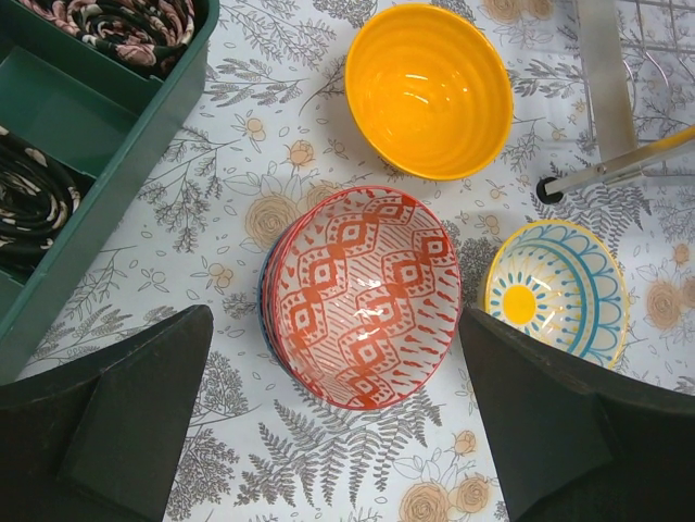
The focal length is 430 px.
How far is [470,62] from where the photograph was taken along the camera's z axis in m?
0.314

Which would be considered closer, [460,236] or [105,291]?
[105,291]

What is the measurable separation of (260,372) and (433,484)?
0.512 ft

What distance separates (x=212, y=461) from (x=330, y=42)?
313 mm

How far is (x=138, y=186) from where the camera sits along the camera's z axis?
0.267m

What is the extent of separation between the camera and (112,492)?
8.6 centimetres

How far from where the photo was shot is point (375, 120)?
0.310m

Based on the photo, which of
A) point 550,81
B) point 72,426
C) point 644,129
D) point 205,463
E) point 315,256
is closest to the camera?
point 72,426

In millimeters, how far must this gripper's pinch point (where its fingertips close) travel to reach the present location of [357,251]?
121

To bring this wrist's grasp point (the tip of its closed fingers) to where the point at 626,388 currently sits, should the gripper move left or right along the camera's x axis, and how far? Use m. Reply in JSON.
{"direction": "right", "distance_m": 0.054}

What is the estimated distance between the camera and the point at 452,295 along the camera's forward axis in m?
0.252

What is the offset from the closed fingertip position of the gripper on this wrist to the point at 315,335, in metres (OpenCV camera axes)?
(-0.013, 0.024, 0.103)

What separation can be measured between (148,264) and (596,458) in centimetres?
26.8

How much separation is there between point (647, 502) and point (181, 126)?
306 millimetres

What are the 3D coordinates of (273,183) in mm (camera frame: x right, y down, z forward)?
(-47, -58, 304)

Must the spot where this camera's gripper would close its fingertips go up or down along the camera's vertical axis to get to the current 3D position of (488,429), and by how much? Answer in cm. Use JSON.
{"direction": "down", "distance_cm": 3.0}

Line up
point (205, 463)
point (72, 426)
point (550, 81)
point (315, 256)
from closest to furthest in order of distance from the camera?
point (72, 426)
point (315, 256)
point (205, 463)
point (550, 81)

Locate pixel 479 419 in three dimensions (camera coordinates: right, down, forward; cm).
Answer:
(10.9, 12.0, 33.0)

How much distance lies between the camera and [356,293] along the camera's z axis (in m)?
0.271

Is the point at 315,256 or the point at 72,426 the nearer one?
the point at 72,426

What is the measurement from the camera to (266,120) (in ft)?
1.009

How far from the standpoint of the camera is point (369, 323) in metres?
0.271

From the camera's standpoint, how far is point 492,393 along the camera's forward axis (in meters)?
0.120

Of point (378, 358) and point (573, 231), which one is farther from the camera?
point (573, 231)

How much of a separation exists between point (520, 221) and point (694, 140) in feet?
0.422

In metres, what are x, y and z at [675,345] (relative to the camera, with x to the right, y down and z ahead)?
(0.313, 0.075, 0.391)

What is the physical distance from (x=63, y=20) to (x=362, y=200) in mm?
192
